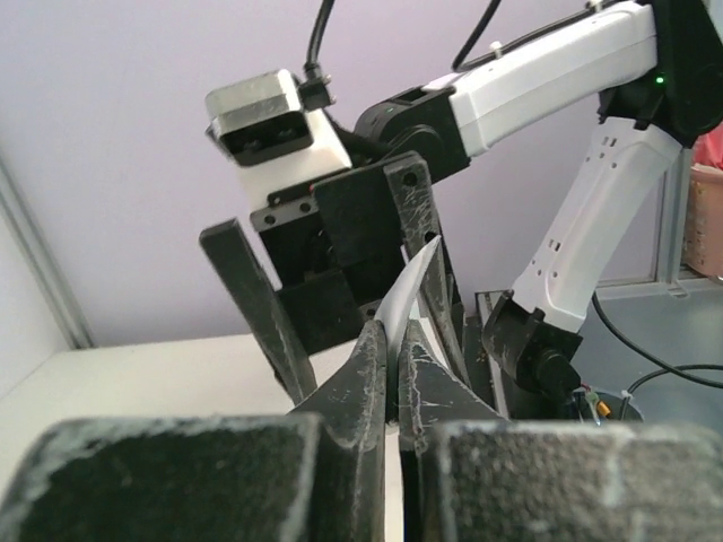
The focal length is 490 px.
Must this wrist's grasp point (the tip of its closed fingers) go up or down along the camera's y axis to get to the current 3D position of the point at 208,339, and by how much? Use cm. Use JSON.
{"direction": "down", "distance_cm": 9.8}

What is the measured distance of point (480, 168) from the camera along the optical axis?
720mm

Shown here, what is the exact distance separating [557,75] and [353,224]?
0.702 ft

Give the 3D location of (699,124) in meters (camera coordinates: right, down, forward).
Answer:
(0.276, -0.119, 0.372)

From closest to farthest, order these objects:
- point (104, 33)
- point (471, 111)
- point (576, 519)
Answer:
point (576, 519), point (471, 111), point (104, 33)

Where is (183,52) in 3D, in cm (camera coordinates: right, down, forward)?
(-25.0, -30.9, 70.6)

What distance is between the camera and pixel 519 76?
0.343 metres

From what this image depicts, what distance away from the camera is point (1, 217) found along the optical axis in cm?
82.1

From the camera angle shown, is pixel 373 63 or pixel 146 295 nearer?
pixel 373 63

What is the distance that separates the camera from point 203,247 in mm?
245

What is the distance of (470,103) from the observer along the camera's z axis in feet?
1.102

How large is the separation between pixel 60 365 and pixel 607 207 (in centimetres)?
87.7

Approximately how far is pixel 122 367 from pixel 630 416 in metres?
0.740

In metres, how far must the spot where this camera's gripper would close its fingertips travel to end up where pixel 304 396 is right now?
0.109

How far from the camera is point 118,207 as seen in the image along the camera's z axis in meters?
0.819

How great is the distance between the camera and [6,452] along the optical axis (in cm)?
66.6

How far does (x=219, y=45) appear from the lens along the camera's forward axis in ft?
2.281

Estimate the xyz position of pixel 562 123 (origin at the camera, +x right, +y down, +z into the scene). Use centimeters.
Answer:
(29.0, -21.3, 67.8)

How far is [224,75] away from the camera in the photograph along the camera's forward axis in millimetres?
711

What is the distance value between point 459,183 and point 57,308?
732 millimetres

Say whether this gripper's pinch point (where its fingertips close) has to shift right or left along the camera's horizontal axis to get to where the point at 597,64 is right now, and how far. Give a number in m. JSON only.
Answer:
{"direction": "right", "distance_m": 0.168}

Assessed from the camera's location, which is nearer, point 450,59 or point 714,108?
point 714,108

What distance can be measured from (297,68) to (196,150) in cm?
20.4

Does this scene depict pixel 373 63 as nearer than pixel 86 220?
Yes

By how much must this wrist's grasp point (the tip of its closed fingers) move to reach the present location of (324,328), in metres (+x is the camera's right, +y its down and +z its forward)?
(-0.031, 0.015, 0.136)

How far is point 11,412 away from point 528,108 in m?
0.818

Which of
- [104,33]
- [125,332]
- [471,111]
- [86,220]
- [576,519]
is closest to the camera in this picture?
[576,519]
